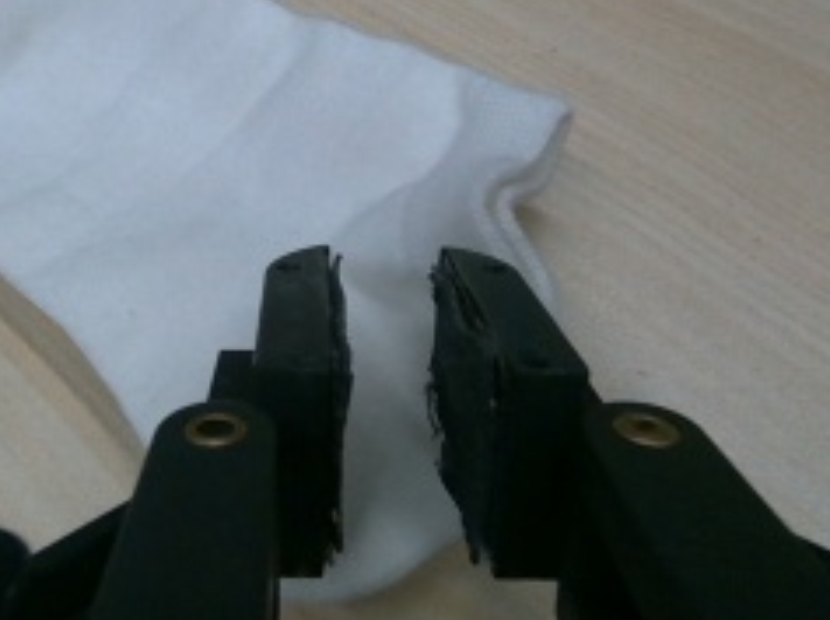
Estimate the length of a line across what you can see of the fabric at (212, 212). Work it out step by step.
Physical span ≈ 7.9 cm
Edge pixels: (77, 342), (391, 42)
Span in pixels = sqrt((391 - 77)^2 + (342 - 42)^2) = 434 px
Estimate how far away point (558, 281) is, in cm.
13.7
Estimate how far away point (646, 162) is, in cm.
14.5
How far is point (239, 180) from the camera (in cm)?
14.5
